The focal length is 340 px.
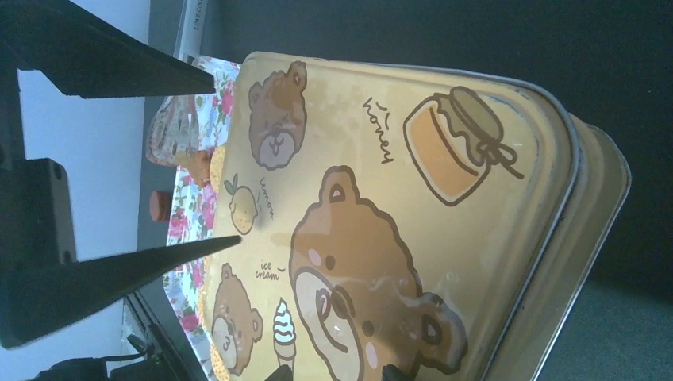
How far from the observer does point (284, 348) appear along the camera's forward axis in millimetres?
160

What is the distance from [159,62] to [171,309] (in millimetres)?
409

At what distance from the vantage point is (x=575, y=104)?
125mm

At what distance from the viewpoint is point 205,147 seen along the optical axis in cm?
34.2

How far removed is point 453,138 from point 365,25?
0.454ft

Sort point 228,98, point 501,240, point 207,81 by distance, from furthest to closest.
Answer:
point 228,98, point 207,81, point 501,240

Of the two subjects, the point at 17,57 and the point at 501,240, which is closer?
the point at 501,240

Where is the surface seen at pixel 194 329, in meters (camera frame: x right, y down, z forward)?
(-0.152, 0.152, 0.377)

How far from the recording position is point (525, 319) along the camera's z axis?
3.54 inches

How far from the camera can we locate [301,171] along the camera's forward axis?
0.508ft

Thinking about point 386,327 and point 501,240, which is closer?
point 501,240

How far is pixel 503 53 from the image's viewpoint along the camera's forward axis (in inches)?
5.67

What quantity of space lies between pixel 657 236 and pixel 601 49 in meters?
0.066

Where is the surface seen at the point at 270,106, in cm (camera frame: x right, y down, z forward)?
(-3.2, -4.4, 17.8)

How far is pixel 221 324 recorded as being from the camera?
21.6 centimetres

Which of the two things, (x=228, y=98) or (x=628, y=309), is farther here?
(x=228, y=98)

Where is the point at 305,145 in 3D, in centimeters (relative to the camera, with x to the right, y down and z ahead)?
(-1.2, -2.0, 15.3)

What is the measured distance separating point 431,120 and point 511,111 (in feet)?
0.077

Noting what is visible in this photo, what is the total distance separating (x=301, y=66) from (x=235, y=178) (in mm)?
86

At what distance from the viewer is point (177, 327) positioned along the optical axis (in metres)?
0.450

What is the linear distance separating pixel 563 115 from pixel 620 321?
0.083 m

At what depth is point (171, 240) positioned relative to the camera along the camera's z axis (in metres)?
0.434

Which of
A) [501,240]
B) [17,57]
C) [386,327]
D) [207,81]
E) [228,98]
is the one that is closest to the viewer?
[501,240]
